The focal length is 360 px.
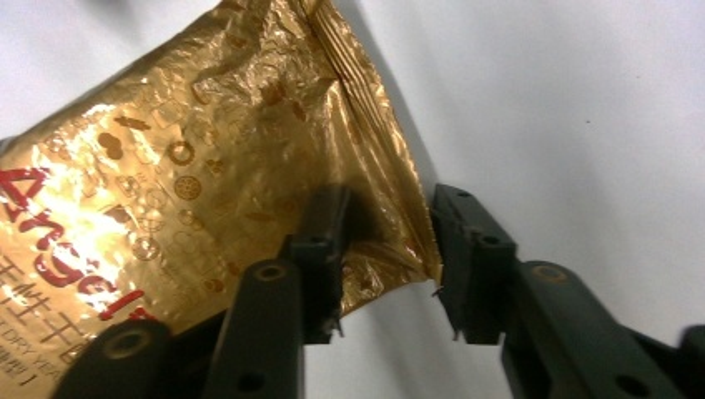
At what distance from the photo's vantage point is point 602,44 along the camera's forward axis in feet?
0.345

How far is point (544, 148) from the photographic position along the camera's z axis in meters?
0.107

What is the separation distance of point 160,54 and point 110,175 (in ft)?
0.097

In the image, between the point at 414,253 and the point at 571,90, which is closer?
the point at 414,253

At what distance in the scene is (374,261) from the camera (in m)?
0.085

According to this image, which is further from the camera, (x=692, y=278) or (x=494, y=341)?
(x=692, y=278)

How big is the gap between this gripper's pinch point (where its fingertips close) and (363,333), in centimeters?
3.6

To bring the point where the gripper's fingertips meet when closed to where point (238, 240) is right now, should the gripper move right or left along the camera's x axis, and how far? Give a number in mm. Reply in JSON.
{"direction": "left", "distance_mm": 36}

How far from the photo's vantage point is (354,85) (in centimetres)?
8.3

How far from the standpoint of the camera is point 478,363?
0.111 metres

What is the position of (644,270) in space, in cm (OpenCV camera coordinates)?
(8.7, 2.1, 10.7)

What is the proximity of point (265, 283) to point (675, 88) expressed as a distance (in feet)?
0.412

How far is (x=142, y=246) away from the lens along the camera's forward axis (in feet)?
0.269

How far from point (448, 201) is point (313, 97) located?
40mm

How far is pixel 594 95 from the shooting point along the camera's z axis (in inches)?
4.16

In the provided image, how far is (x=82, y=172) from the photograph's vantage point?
3.12 inches

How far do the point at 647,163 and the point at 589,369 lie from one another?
0.289ft

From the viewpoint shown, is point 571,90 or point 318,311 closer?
point 318,311

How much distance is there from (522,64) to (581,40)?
0.018 meters

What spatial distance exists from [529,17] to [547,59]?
1.3cm

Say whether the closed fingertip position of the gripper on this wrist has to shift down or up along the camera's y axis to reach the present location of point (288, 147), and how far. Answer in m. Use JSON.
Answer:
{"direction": "up", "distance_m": 0.019}

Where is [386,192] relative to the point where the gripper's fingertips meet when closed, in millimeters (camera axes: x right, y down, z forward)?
(-1, -8, -28)

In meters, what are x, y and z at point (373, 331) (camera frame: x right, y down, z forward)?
(0.007, 0.042, 0.113)

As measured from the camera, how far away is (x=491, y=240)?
72 millimetres

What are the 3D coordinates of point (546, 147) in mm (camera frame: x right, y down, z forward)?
(58, -15, 107)
